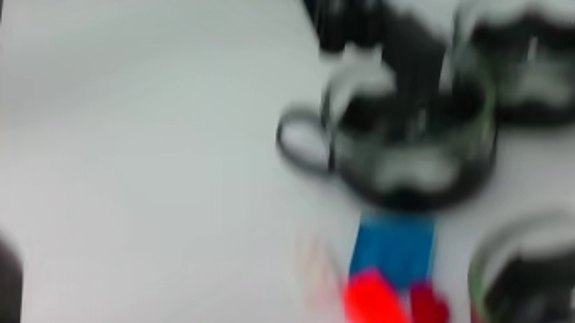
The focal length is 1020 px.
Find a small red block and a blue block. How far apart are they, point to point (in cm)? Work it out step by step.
Small red block: at (374, 310), depth ≈ 38.7 cm
Blue block: at (395, 246), depth ≈ 41.4 cm
Gap in the image plane ≈ 2.2 cm
Depth gap = 41.4 - 38.7 = 2.7 cm
Distance = √(gap in the image plane² + depth gap²) = √(2.2² + 2.7²) = 3.5 cm
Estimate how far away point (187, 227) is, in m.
0.456
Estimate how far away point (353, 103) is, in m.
0.461
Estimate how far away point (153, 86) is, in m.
0.550
